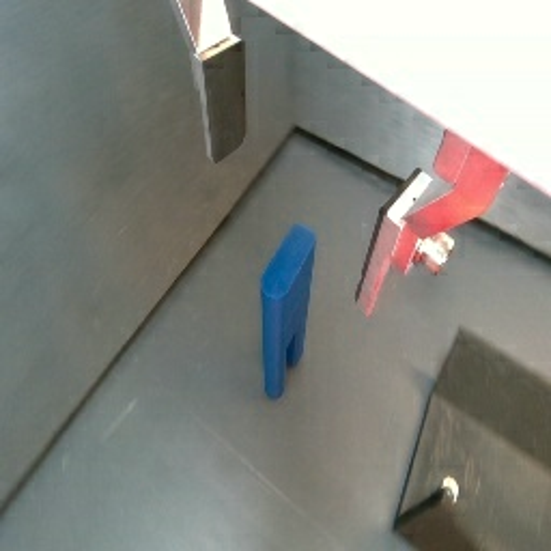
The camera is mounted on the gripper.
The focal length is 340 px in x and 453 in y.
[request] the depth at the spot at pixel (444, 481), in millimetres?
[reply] 210 mm
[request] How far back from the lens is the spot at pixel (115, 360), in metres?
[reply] 0.256 m
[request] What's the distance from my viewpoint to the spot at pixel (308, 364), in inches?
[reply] 10.2 in
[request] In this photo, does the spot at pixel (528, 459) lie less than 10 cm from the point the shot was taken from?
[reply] no
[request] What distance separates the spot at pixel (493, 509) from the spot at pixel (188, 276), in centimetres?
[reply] 25.3 cm
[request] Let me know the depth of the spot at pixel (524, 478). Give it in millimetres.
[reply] 215 mm
